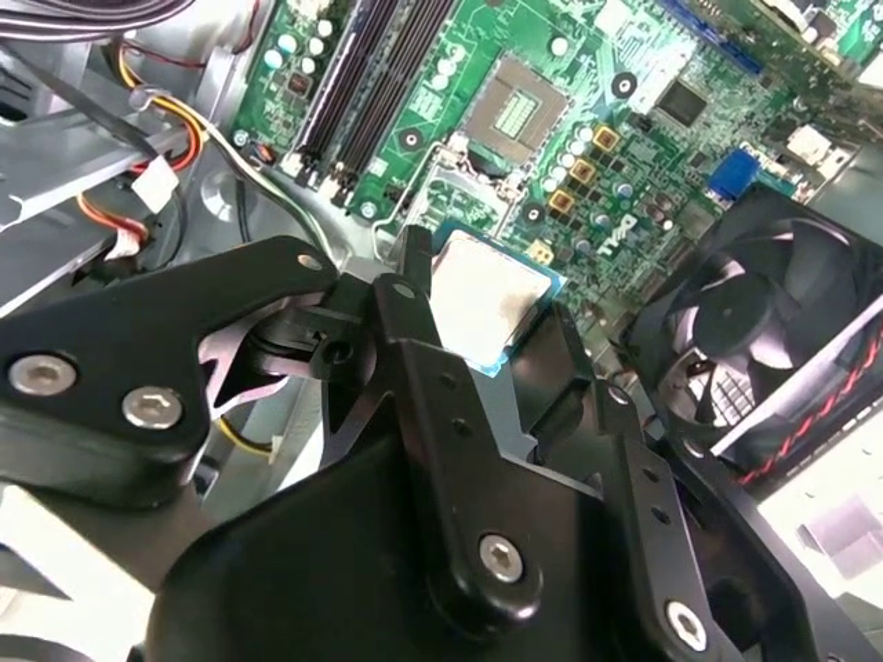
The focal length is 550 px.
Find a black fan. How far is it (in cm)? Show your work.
Position in the image: (770, 283)
Opposite edges: (654, 400), (833, 222)
Apparent span = √((833 − 654)² + (400 − 222)²) = 252 px
Actual span ≈ 9.4 cm
Distance from the camera = focal length × actual span ÷ apparent span = 550 × 9.4 ÷ 252 = 20.5 cm
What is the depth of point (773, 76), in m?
0.243
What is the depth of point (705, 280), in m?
0.242
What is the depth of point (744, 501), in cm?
10.6
